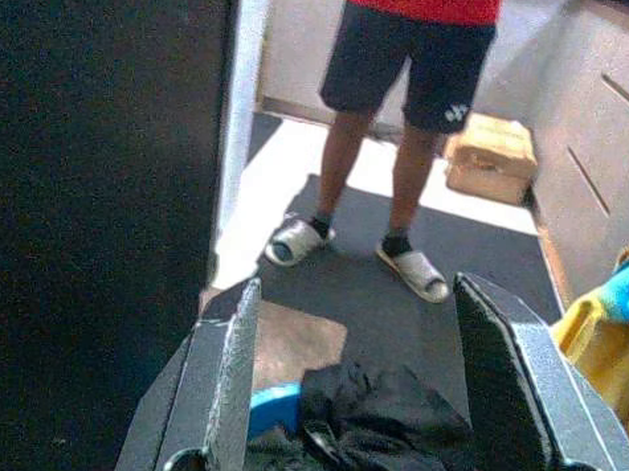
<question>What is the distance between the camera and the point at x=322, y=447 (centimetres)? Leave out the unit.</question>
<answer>50.0</answer>
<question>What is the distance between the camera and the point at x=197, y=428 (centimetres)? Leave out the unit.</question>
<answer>7.0</answer>
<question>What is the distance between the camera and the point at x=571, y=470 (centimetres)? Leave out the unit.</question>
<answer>6.9</answer>
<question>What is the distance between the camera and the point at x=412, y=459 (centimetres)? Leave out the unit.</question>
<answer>48.3</answer>
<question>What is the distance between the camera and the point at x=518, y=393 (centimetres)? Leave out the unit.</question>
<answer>7.9</answer>
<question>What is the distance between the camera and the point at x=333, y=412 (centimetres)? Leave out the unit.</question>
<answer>50.8</answer>
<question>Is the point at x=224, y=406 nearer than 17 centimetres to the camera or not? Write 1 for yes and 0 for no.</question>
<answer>1</answer>
